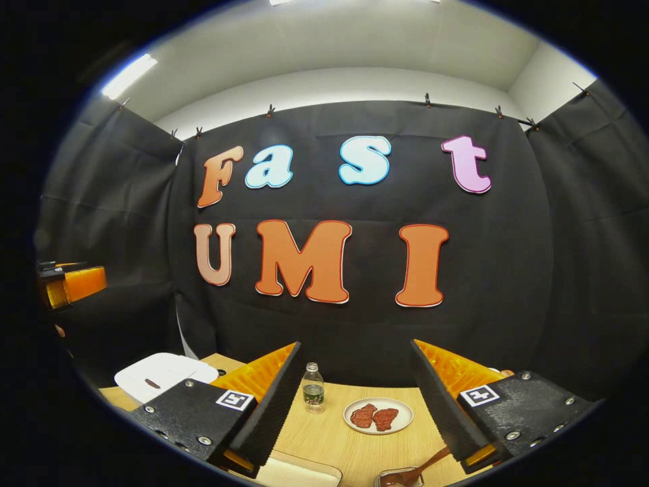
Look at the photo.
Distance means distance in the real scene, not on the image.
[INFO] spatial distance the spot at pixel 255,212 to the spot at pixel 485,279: 87.9 centimetres
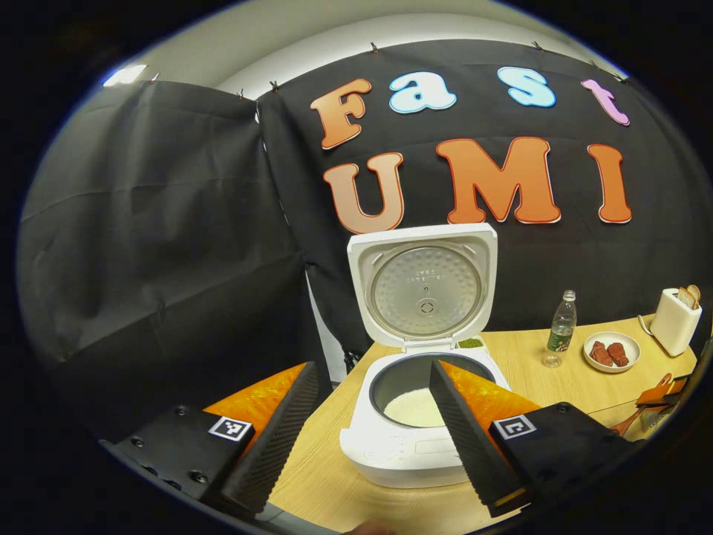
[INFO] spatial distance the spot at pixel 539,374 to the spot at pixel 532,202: 52.6 centimetres
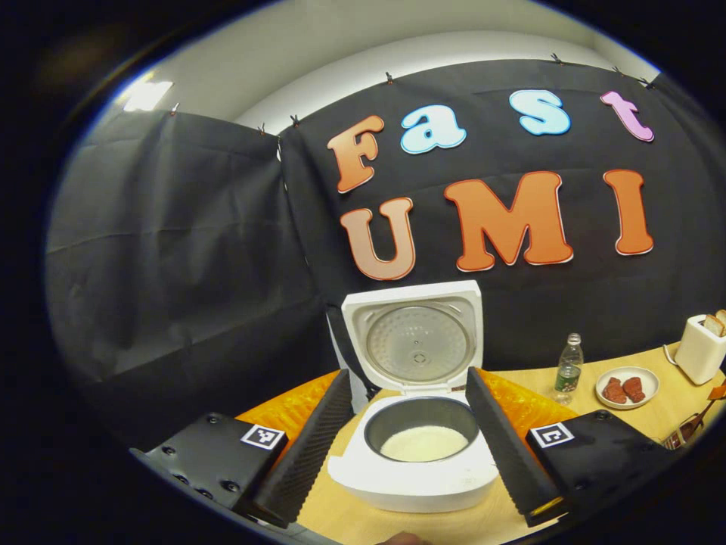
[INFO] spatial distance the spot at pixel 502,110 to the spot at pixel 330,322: 123.4 centimetres
